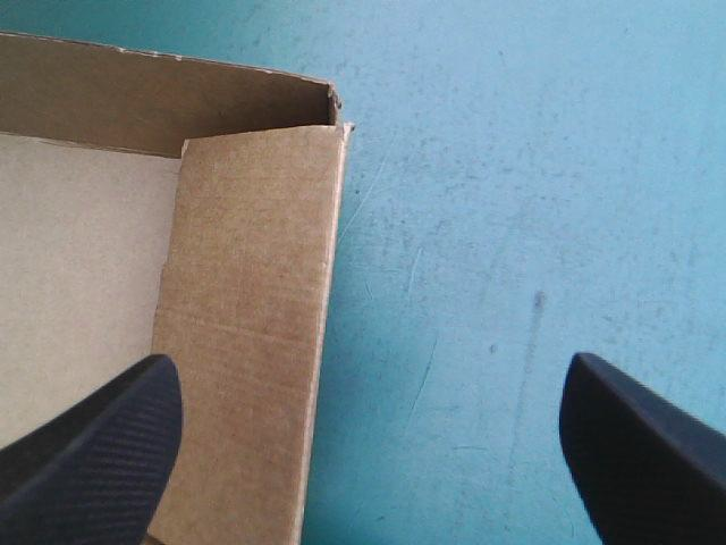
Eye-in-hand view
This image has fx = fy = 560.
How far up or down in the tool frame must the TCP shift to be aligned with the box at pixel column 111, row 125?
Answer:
Up: 30 millimeters.
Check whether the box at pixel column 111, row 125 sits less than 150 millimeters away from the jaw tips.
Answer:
Nope.
